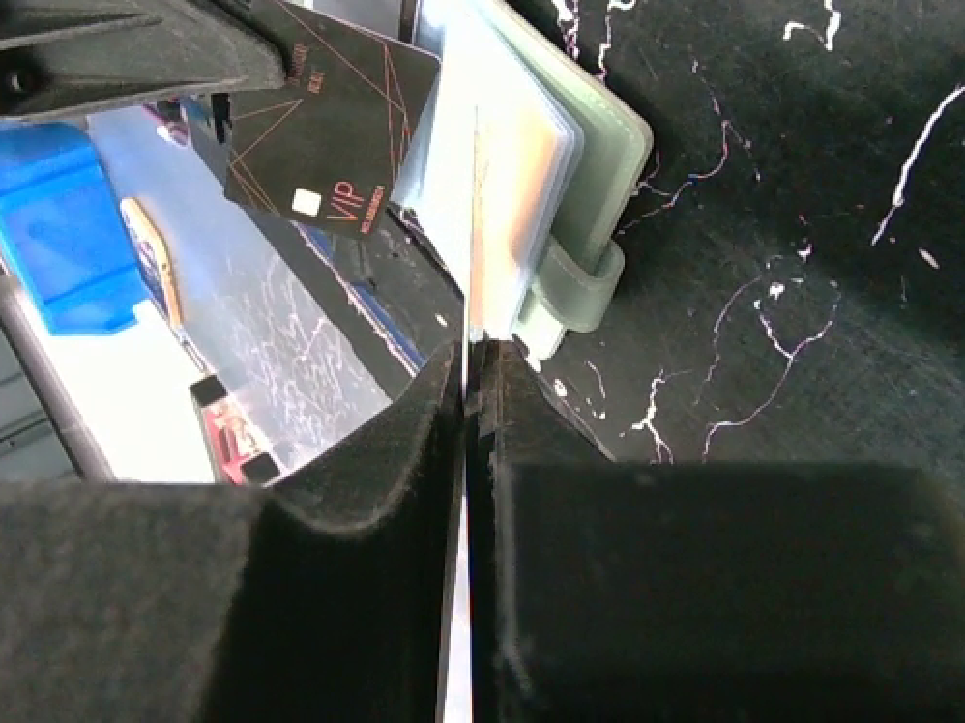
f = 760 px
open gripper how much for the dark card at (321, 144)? 5.3 centimeters
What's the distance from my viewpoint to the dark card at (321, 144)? 24.0 centimeters
